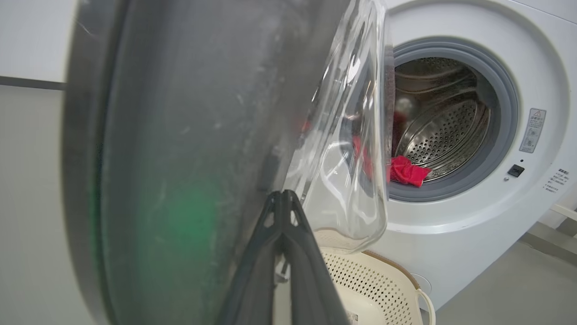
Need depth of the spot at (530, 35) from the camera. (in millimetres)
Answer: 318 mm
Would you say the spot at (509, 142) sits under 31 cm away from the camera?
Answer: no
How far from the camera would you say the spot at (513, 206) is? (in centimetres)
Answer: 42.5 cm
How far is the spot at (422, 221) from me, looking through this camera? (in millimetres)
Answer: 521 mm
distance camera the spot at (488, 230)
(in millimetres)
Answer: 459 mm
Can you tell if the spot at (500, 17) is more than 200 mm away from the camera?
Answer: yes
